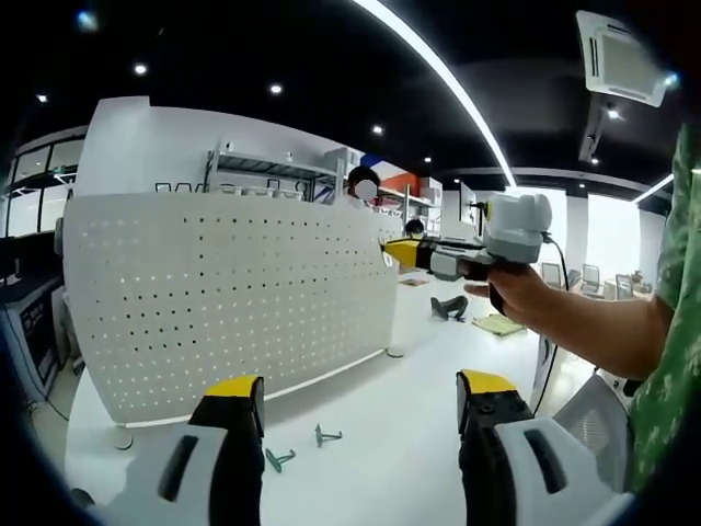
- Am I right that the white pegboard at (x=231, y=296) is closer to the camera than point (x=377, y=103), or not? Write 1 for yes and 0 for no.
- 1
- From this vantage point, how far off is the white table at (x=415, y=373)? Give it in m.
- 0.516 m
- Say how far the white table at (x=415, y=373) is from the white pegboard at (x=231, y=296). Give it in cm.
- 44.5 cm
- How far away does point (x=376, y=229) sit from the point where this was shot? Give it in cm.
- 53.1 cm
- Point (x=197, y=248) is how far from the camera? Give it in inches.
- 10.7 in
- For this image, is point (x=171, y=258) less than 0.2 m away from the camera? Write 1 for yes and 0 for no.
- 0
